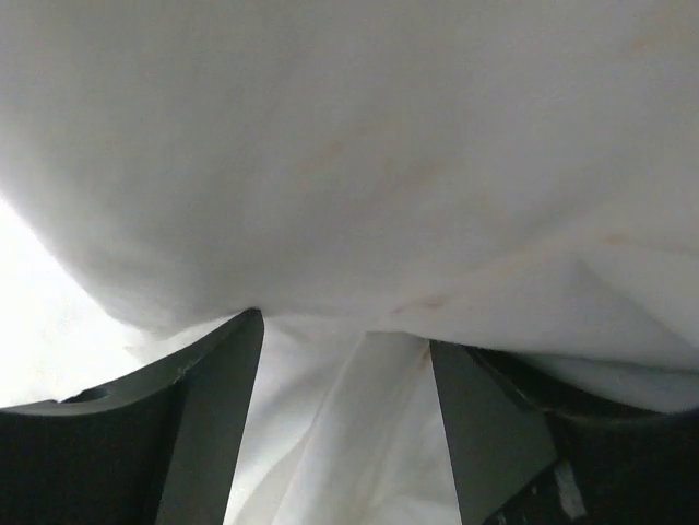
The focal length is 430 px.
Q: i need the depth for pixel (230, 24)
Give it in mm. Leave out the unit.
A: 102
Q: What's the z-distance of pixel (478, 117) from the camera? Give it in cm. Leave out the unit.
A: 9.5
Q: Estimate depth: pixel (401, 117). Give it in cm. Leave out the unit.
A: 10.3
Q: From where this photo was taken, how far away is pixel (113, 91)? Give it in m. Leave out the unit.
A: 0.118
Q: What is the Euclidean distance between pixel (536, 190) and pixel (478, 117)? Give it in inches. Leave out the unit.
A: 0.8
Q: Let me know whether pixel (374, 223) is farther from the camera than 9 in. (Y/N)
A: N
